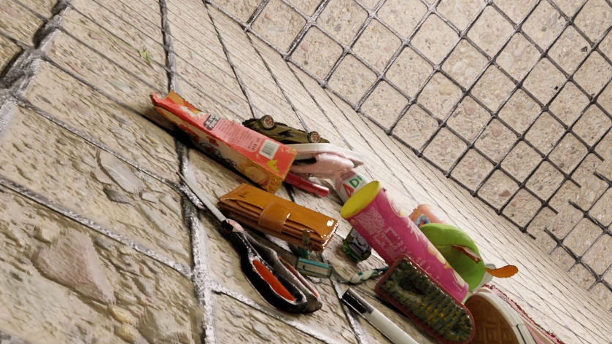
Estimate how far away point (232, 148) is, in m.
0.896
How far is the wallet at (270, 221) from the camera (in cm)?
78.4
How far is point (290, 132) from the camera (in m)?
1.140
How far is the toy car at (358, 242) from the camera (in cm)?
97.8
